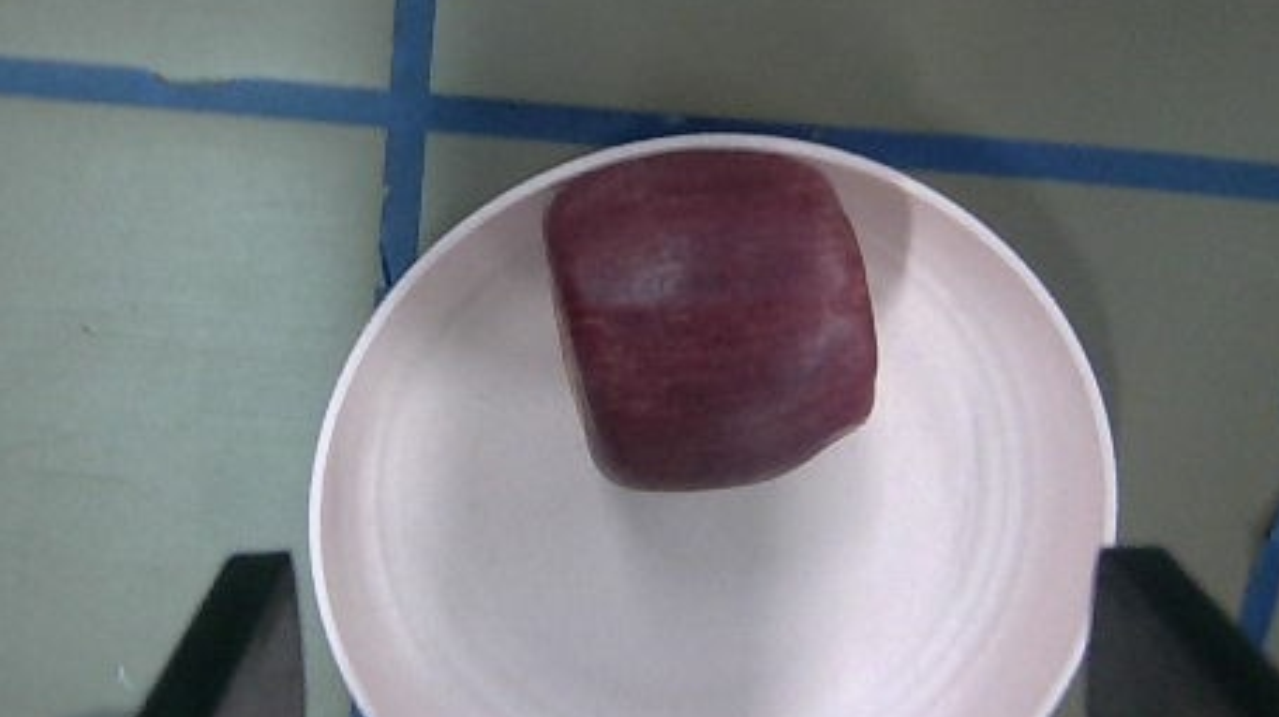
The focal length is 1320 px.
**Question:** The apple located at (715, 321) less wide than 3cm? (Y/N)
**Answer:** N.

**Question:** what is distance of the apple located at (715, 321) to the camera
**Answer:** Approx. 25.5cm.

